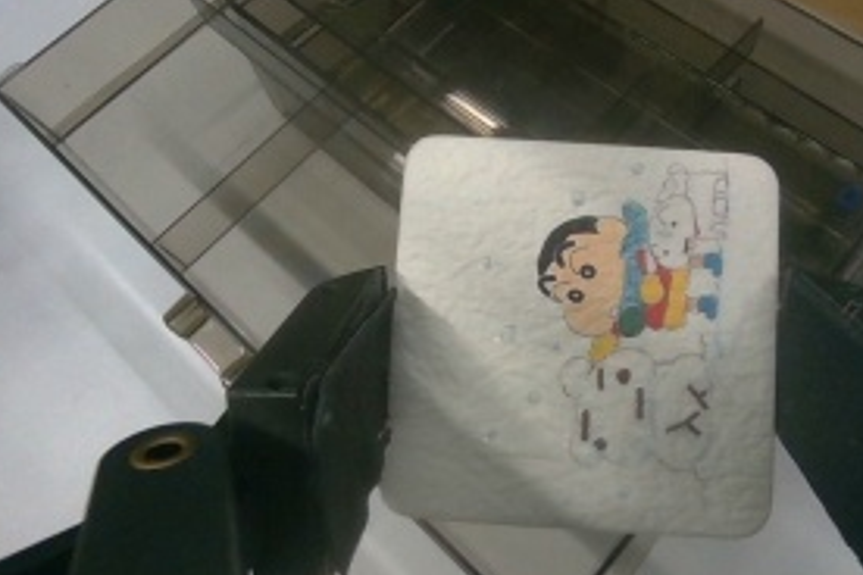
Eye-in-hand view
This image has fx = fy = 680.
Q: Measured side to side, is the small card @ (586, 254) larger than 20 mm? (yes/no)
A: yes
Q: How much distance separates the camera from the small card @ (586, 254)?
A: 8.7 cm
